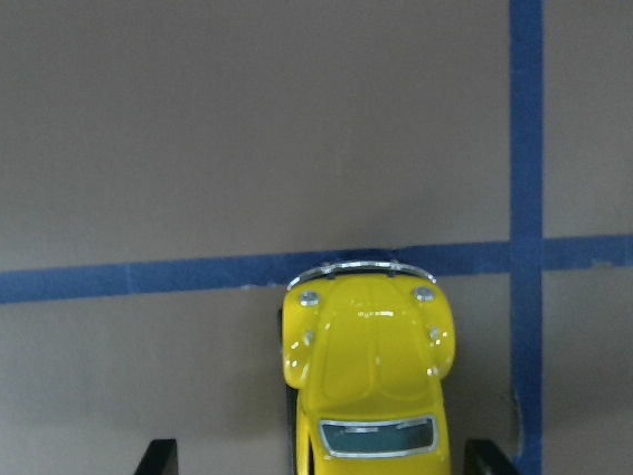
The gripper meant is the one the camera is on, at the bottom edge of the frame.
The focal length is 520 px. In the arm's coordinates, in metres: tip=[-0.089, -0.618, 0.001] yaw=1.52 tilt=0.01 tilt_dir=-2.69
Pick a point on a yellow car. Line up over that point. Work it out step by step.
Yellow car: at (368, 324)
Where the gripper would land: (318, 456)
Offset right in the picture ≈ 0.013 m
Offset up in the picture ≈ 0.046 m
Picture right, in the arm's axes = (cos(yaw), sin(yaw)) = (cos(1.52), sin(1.52)) = (0.051, 0.999)
Picture up, in the arm's axes = (-sin(yaw), cos(yaw)) = (-0.999, 0.051)
Move = offset right × picture right + offset up × picture up = 0.013 × (0.051, 0.999) + 0.046 × (-0.999, 0.051) = (-0.045, 0.015) m
Target = tip + move = (-0.089, -0.618) + (-0.045, 0.015) = (-0.134, -0.603) m
Distance to move = √((-0.045)² + 0.015²) = 0.047 m
Lined up before the move (within 0.02 m)? 0.047 ≥ 0.02, so no
